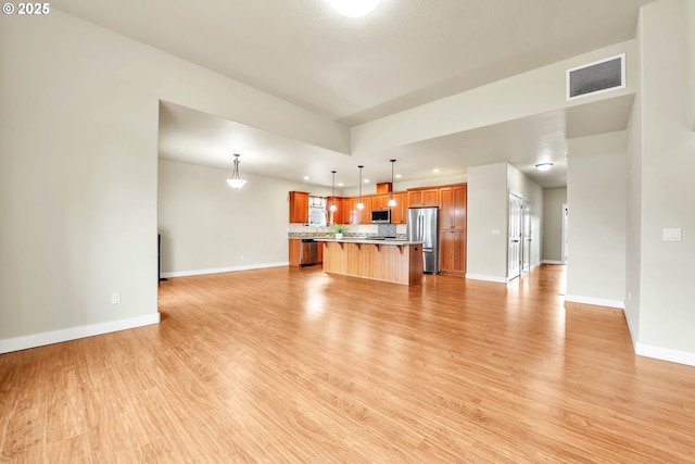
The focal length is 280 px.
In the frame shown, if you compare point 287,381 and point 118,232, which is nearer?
point 287,381

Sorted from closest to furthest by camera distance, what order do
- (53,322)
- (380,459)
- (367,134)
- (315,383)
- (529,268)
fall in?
1. (380,459)
2. (315,383)
3. (53,322)
4. (367,134)
5. (529,268)

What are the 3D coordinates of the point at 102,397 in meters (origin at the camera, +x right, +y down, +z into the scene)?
(-1.67, 1.12, 1.91)

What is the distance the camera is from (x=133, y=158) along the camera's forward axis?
3.18m

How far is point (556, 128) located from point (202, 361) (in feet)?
17.3

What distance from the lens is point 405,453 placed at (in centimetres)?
143

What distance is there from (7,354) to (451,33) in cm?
522

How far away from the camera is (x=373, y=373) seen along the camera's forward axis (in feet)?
7.34

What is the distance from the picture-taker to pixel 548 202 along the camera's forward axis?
1025 cm

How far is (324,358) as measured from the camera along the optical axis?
2.50 meters

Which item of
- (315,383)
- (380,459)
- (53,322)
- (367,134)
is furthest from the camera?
(367,134)

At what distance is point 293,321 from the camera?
11.5ft

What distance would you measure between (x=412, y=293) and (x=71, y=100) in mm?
5148

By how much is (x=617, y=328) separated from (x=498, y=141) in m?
3.08

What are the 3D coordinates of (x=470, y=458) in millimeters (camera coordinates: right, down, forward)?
(617, 1130, 1400)

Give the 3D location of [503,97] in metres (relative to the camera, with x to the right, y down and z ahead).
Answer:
(2.11, -1.83, 3.80)

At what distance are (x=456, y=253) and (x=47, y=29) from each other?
774 centimetres

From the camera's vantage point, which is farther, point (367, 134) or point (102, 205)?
point (367, 134)

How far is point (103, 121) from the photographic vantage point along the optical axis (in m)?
3.01

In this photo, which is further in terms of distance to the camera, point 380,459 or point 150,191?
point 150,191

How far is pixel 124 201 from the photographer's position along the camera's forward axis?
123 inches

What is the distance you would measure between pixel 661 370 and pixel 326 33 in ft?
14.2

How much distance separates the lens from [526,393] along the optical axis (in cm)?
196
